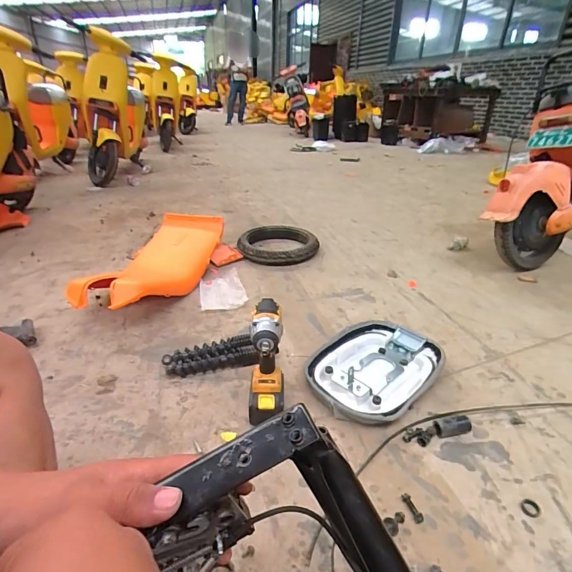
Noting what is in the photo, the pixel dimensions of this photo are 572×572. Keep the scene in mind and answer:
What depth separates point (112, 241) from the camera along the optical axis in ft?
5.440

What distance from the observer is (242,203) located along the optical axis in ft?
7.384

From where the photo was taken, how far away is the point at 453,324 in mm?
1162

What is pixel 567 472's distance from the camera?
2.335ft

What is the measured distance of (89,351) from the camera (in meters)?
1.001

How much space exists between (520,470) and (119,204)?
2235mm

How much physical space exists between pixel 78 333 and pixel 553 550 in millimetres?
1180

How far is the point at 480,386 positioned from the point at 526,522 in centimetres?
34.1

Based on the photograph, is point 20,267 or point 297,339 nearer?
point 297,339

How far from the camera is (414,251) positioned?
5.387 feet

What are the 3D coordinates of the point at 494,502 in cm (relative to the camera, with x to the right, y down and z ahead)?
(37.7, 39.2, 65.8)

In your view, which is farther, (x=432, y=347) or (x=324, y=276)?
(x=324, y=276)

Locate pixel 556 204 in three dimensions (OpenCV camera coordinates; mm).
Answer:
(992, -301, 1334)

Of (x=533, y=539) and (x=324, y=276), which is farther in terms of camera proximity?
(x=324, y=276)

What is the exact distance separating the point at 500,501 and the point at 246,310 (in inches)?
32.29

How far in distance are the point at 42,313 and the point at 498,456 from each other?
51.62 inches

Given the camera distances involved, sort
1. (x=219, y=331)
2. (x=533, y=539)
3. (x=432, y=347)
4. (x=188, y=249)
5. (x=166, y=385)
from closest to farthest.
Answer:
(x=533, y=539), (x=166, y=385), (x=432, y=347), (x=219, y=331), (x=188, y=249)

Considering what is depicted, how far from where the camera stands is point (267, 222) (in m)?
1.973

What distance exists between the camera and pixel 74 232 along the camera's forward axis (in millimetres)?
1743

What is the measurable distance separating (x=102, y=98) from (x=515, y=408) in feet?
8.857

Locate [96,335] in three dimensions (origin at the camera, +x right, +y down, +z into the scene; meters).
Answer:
(-0.553, 0.145, 1.059)

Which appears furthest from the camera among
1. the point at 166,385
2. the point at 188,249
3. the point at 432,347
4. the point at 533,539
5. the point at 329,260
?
the point at 329,260

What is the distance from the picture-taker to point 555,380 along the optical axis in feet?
3.044
